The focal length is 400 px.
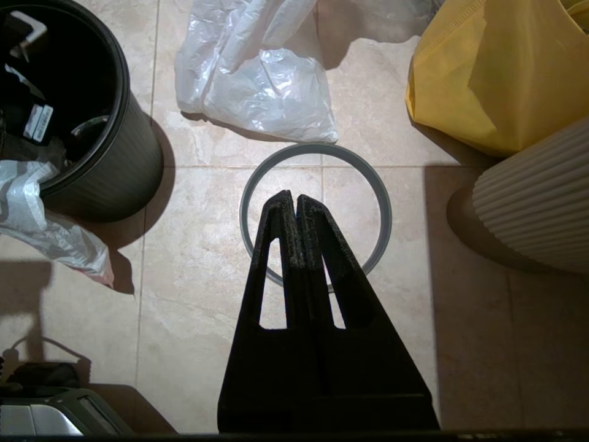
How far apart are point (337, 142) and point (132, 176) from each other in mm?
350

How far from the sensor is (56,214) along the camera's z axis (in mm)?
437

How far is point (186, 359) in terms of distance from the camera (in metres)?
0.62

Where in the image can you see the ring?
(383, 209)

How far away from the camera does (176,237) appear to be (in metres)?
0.65

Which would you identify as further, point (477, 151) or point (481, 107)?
point (477, 151)

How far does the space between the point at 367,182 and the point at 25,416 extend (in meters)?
0.57

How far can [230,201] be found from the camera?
669mm

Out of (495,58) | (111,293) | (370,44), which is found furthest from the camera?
(370,44)

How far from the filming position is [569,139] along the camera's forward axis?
1.454 ft

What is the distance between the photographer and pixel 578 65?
0.41 meters

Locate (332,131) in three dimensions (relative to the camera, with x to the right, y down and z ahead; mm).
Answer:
(61, -152, 679)

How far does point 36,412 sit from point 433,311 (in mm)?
567

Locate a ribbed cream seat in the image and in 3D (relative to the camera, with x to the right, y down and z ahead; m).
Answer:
[575, 183], at (0.291, -0.038, 0.430)

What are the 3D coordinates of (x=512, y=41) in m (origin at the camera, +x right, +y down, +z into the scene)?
(0.270, -0.225, 0.513)

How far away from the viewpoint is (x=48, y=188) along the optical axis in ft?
1.28

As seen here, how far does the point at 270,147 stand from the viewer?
0.69 meters

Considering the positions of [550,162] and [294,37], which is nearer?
[550,162]

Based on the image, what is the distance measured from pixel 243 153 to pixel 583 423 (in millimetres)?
699
